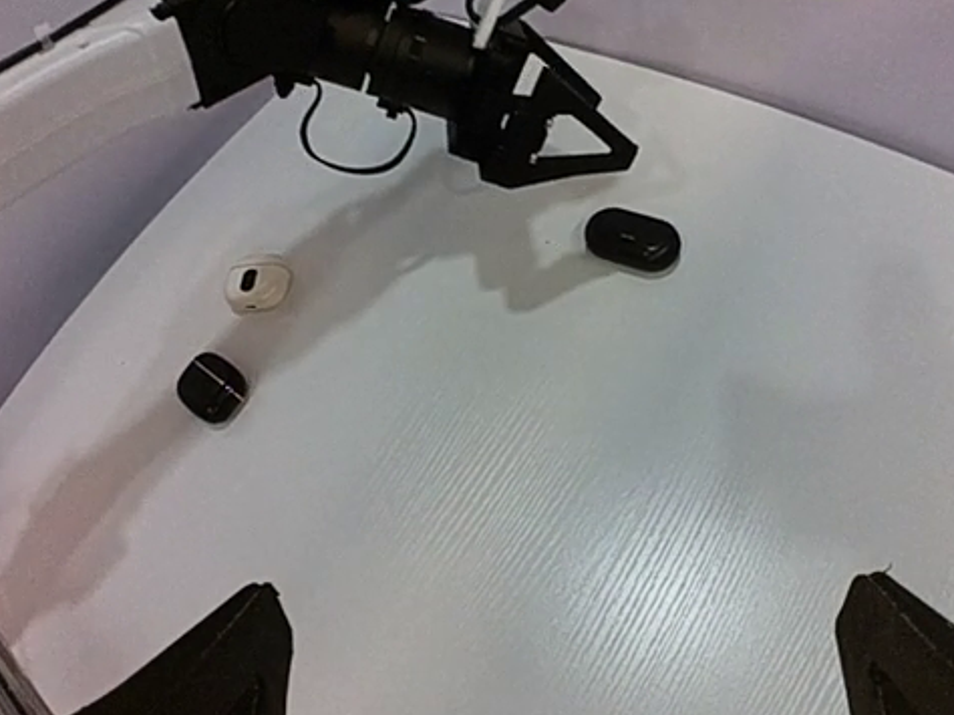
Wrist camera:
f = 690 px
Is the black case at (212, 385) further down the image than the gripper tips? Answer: No.
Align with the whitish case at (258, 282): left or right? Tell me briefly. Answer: My answer: left.
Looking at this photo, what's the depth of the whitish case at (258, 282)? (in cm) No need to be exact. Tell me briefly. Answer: The camera is 48 cm from the whitish case at (258, 282).
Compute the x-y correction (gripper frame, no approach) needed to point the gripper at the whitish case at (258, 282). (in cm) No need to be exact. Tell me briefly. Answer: It's 22 cm left and 12 cm down.
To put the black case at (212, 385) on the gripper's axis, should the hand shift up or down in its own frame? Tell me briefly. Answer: Move the gripper down.
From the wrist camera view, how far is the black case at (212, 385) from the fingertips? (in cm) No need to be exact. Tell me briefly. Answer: The fingertips are 41 cm from the black case at (212, 385).
